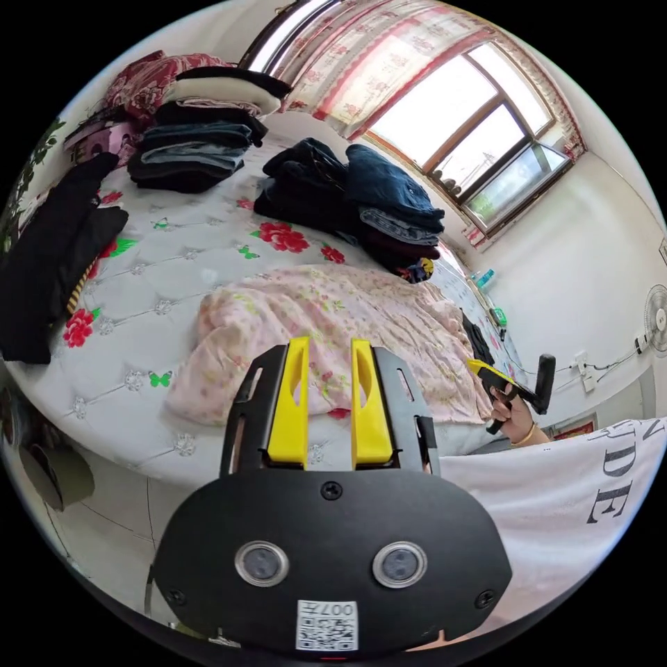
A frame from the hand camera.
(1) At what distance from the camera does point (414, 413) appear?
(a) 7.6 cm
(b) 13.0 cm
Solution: a
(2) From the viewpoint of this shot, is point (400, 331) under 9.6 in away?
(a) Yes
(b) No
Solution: b
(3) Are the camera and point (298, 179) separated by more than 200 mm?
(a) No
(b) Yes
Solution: b
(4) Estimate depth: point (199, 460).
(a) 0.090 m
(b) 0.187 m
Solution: b
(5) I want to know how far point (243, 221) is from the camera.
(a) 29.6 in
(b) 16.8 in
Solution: b
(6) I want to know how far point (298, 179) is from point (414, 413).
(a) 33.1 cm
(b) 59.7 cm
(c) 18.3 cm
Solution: b
